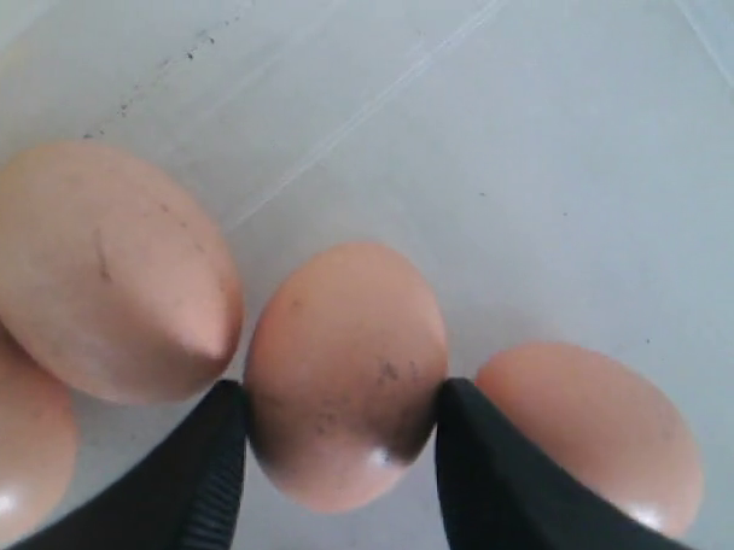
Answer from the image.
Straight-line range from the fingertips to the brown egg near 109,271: 54 mm.
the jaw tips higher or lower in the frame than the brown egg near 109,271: Lower.
